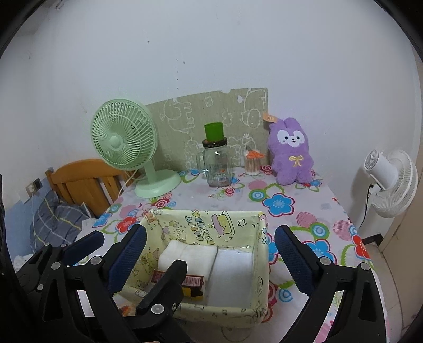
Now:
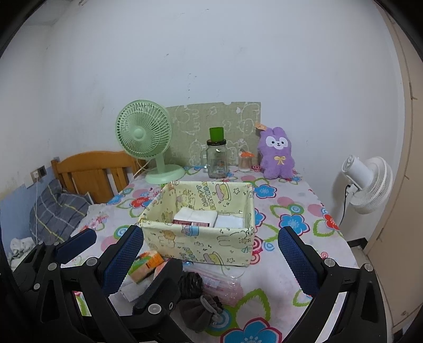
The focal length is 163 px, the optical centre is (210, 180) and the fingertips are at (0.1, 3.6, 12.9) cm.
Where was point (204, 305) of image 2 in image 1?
out of view
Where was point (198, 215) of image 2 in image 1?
[191, 256]
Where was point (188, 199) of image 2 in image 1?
[176, 232]
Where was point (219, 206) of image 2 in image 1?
[219, 241]
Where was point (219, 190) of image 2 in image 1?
[217, 222]
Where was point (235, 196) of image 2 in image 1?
[241, 229]
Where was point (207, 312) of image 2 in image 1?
out of view
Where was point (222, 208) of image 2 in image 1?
[223, 243]
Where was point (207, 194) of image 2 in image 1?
[202, 226]
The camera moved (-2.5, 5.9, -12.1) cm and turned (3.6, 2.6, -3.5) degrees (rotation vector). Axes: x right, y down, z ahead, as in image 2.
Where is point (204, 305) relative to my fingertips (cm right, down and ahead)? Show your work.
Same point in image 1: out of view, so can't triangulate
Depth ≈ 17.1 cm
Right of the camera ≈ -0.8 cm
Down from the camera ≈ 16.7 cm
Offset = (right, down, depth) − fingertips = (-0.8, 16.7, 17.1) − (0.1, 3.6, 12.9) = (-0.9, 13.1, 4.2) cm
Between the fingers? no
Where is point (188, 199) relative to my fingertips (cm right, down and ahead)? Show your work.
Same point in image 1: (176, 232)
Lens distortion: small
Corrected for the turn = (176, 232) rotated by (-3.6, -2.6, 3.5) degrees = (164, 242)
Parallax in y = 242 − 199 = 43 px
Pixels from centre = 242 − 180 = 62 px
Depth = (focal length × move down − pixels from centre × move ahead) / parallax = (163 × 5.9 − 62 × (-12.1)) / 43 = (961.7 − (-750.2)) / 43 = 1711.9 / 43 = 39.8 cm
Right of the camera = (x − centre x) × depth / focal length = (188 − 210) × 39.8 / 163 = -5.4 cm
Down from the camera = (y − centre y) × depth / focal length = (199 − 180) × 39.8 / 163 = 4.6 cm
Offset = (right, down, depth) − fingertips = (-5.4, 4.6, 39.8) − (0.1, 3.6, 12.9) = (-5.5, 1.0, 26.9) cm
Between the fingers? no
